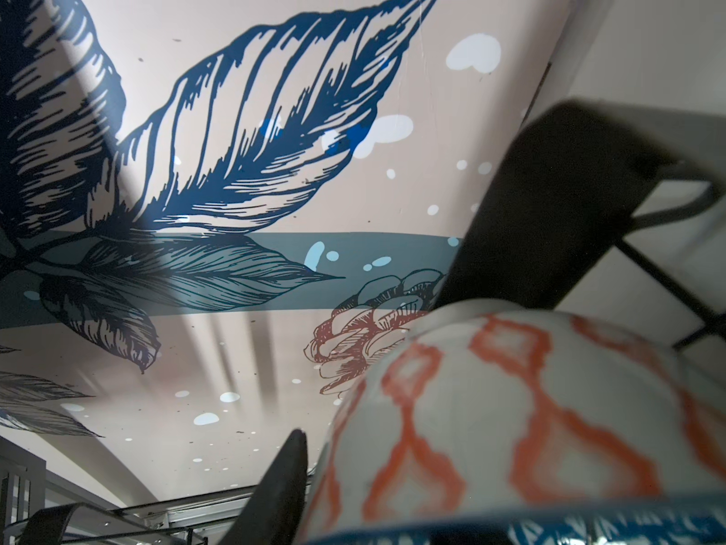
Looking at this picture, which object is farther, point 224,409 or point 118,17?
point 224,409

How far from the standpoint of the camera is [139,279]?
23.2 cm

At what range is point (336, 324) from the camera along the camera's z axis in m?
0.308

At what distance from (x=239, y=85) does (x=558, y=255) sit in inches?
6.47

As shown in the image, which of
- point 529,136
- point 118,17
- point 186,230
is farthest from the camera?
point 186,230

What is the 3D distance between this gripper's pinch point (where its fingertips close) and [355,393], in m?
0.030

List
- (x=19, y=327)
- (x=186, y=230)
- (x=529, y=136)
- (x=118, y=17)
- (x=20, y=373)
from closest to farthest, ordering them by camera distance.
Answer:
1. (x=529, y=136)
2. (x=118, y=17)
3. (x=186, y=230)
4. (x=19, y=327)
5. (x=20, y=373)

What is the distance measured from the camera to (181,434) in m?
0.414

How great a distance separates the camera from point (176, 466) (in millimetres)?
481

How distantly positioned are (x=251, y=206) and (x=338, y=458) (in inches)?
6.94

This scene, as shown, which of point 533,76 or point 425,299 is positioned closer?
point 533,76

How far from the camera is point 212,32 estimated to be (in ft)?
0.463

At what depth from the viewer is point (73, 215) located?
19.0 cm

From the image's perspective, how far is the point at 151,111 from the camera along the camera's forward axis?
16.0 cm

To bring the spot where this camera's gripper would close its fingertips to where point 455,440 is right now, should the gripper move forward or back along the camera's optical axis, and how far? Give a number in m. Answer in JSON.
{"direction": "back", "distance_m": 0.046}

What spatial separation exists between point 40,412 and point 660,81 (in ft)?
1.742

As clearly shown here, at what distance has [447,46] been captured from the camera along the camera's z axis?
0.516 feet

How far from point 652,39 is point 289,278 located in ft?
0.772

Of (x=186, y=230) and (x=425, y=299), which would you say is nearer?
(x=186, y=230)

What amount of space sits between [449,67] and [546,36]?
4.8 cm

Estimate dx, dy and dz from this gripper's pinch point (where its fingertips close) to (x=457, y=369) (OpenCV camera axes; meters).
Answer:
(0.019, -0.032, -0.036)

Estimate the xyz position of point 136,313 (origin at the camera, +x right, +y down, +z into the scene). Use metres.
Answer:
(-0.189, 0.032, 0.255)

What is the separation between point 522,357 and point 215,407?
415 millimetres

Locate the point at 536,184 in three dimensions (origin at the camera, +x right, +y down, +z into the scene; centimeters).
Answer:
(4.3, -2.0, 7.5)

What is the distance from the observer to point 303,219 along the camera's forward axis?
21.8 centimetres

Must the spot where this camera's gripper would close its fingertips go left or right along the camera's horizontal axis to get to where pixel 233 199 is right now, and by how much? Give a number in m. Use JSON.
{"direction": "left", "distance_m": 0.085}

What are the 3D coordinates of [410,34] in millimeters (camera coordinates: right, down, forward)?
(24, -112, 152)
